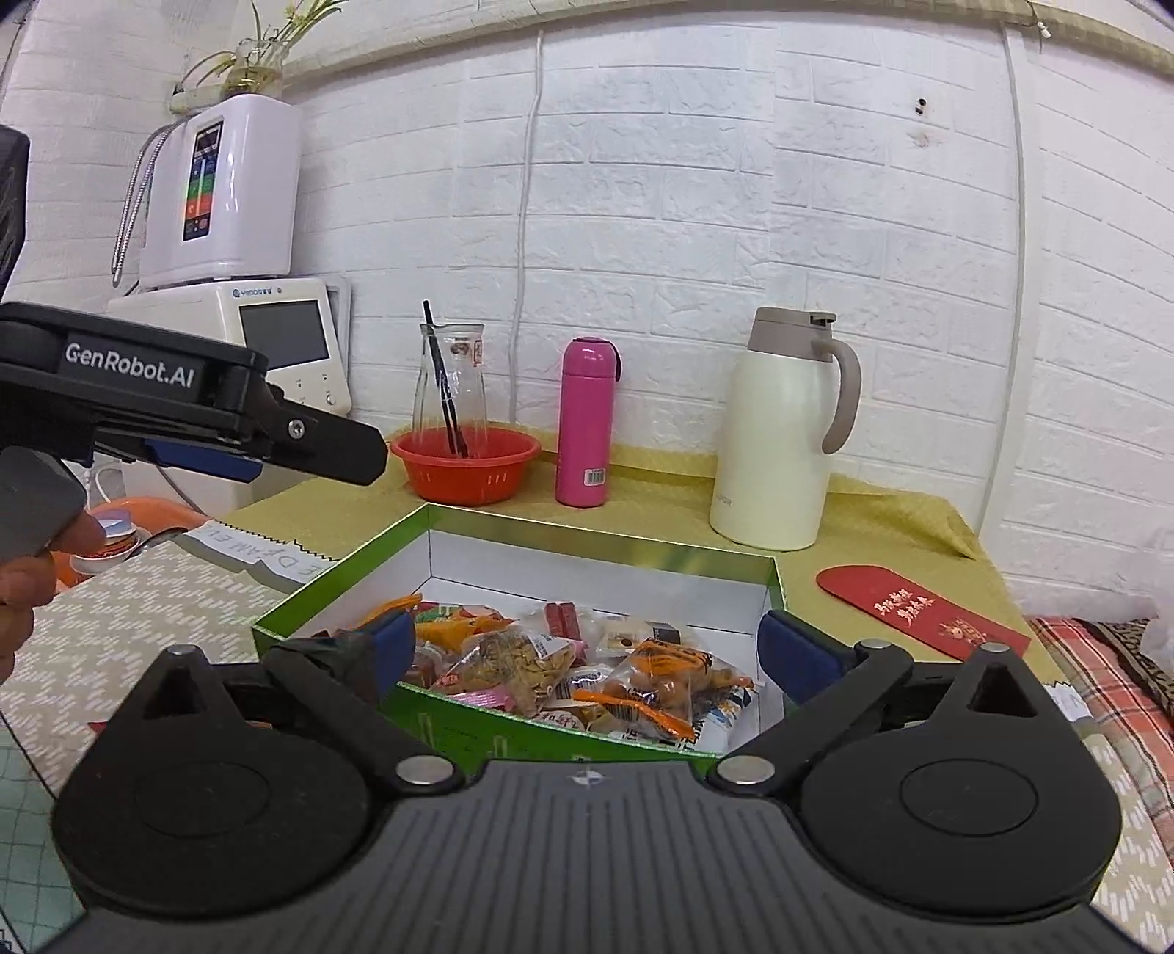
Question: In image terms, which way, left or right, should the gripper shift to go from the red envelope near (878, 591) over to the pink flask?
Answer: Left

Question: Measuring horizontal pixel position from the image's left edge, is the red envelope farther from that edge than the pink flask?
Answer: Yes

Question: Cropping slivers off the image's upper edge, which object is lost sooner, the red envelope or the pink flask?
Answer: The pink flask

